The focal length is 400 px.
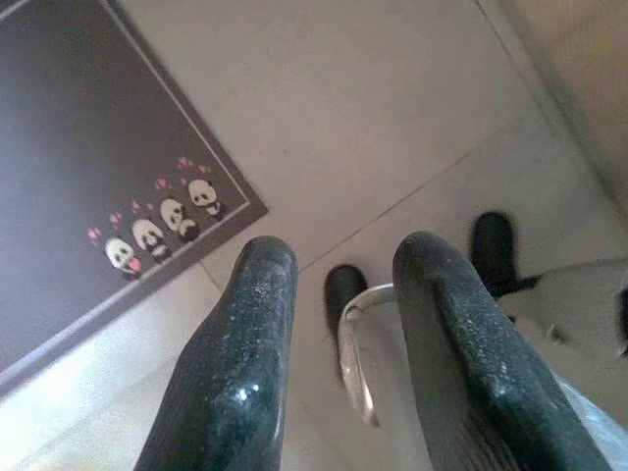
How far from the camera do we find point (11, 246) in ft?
1.923

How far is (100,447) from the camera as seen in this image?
0.615 m

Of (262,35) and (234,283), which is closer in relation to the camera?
(234,283)

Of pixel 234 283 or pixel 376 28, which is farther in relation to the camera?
pixel 376 28

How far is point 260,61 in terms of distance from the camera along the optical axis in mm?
601

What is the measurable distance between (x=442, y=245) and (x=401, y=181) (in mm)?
539

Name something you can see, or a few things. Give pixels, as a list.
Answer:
- dark panda mat (87, 167)

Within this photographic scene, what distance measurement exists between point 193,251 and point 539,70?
1.972 ft

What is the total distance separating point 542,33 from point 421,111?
212 mm

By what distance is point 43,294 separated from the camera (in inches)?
23.43

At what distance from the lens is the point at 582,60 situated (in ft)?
1.880

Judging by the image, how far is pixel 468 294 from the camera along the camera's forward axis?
2.72 inches

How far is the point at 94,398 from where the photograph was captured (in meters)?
0.609

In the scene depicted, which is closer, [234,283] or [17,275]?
[234,283]

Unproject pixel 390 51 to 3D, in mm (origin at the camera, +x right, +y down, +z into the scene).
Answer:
(112, -282, 603)

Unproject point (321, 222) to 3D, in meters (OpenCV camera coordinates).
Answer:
(0.007, -0.019, 0.611)

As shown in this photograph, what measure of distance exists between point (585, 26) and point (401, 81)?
252mm

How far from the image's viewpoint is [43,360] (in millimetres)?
601
